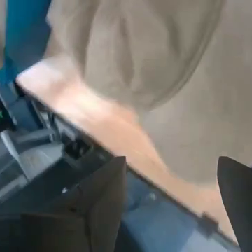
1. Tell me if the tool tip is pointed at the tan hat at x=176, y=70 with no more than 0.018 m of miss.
No
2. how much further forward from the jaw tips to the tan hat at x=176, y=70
0.036 m
